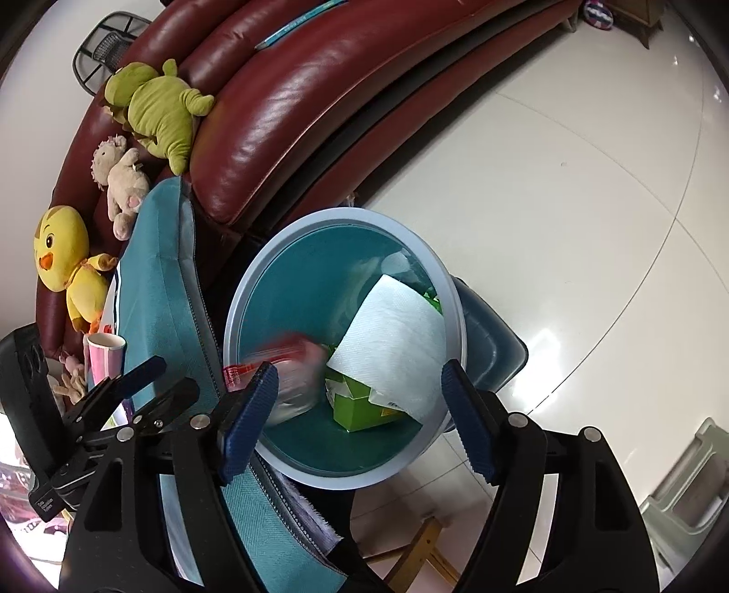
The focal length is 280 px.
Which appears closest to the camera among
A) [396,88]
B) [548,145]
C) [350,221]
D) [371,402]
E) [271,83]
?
[350,221]

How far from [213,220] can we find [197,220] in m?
0.034

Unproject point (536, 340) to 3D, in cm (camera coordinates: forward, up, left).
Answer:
(47.9, -9.4, -35.6)

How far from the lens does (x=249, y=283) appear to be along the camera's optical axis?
276 mm

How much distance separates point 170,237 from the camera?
1.085 feet

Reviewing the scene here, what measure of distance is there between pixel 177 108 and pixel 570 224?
3.307 ft

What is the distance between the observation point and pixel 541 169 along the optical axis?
1.759 feet

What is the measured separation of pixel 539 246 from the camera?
0.513 meters

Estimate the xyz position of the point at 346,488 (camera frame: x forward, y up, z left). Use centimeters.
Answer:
(16.8, -14.0, 1.0)

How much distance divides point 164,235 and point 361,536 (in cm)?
81.4

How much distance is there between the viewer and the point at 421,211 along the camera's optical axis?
2.224 feet

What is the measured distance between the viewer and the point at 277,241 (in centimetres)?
26.2

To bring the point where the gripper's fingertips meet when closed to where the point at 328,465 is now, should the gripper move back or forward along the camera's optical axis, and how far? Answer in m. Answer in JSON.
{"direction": "forward", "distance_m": 0.079}

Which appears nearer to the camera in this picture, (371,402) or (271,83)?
(371,402)

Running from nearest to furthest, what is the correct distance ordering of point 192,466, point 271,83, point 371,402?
point 192,466, point 371,402, point 271,83

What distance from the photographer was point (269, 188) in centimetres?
48.7

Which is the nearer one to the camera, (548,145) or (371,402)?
(371,402)

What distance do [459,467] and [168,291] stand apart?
621 millimetres

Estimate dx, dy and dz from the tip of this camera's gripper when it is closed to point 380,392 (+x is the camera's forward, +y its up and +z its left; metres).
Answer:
(0.135, -0.060, -0.019)

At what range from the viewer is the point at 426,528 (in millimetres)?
430

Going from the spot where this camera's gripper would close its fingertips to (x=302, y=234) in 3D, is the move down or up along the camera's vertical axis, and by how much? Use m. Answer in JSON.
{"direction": "up", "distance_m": 0.093}

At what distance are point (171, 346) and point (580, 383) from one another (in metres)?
0.667

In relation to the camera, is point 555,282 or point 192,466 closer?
point 192,466

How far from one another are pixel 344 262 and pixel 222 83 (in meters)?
0.826

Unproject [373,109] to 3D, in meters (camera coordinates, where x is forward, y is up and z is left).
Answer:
(0.488, 0.382, -0.027)

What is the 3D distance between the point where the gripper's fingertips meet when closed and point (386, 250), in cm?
16.2

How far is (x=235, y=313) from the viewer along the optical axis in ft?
0.905
